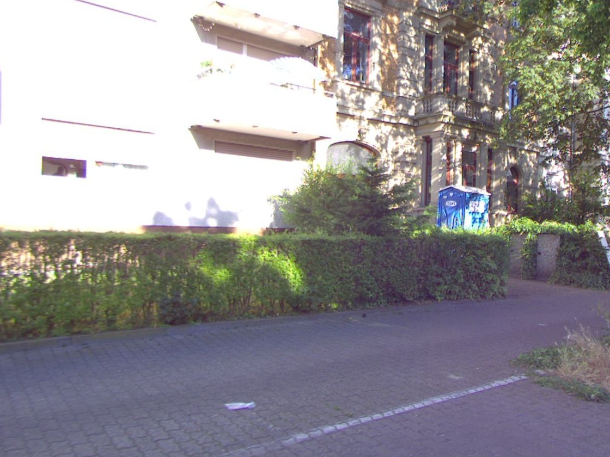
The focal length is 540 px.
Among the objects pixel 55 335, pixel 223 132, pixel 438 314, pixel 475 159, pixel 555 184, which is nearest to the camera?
pixel 55 335

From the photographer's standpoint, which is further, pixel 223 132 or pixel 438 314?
pixel 223 132

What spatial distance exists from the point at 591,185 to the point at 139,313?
760 inches

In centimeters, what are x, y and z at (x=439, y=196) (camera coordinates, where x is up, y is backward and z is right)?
(97, -1652, 423)

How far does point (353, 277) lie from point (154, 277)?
9.43ft

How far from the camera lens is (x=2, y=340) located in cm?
591

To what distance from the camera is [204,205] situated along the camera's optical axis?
14.8 meters

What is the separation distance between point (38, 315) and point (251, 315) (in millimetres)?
2479

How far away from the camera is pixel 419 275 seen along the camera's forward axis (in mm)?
9083

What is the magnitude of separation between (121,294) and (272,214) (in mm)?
9606

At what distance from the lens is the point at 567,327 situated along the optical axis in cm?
736

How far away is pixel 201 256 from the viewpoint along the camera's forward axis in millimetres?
6960

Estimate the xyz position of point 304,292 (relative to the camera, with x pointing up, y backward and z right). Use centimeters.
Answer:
(-86, -757, 1)

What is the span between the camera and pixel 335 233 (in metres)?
8.47

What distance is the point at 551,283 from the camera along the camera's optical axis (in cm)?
1232

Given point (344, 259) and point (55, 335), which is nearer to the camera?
point (55, 335)

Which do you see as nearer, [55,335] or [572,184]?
[55,335]

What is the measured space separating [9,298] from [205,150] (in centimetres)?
933

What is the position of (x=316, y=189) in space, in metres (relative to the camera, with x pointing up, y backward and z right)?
(0.98, -14.05, 0.33)

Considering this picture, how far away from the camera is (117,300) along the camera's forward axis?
21.1ft

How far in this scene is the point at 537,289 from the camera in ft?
36.3

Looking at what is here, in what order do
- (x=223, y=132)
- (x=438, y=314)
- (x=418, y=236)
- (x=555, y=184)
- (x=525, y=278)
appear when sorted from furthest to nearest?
1. (x=555, y=184)
2. (x=223, y=132)
3. (x=525, y=278)
4. (x=418, y=236)
5. (x=438, y=314)

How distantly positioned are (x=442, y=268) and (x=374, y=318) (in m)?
2.21
